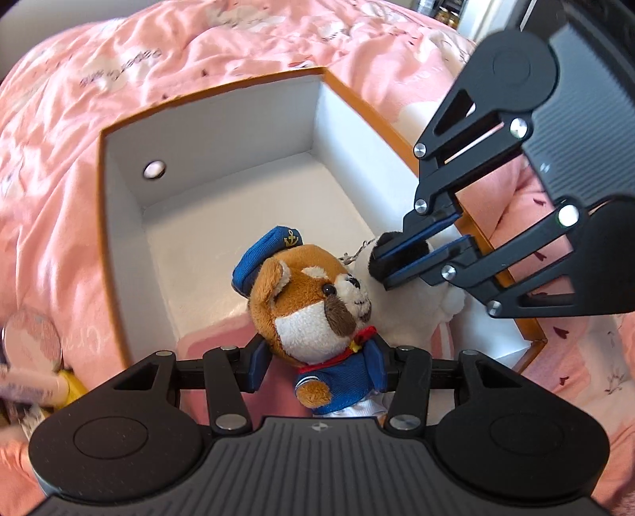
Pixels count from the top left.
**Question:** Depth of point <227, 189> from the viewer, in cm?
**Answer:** Maybe 30.0 cm.

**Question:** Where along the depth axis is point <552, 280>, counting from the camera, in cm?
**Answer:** Approximately 8.7 cm.

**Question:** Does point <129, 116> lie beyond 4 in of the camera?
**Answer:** yep

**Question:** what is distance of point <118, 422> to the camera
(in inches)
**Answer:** I'd say 2.0 in.

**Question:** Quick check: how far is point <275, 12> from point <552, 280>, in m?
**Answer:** Close to 0.885 m.

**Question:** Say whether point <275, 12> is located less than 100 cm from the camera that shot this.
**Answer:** yep

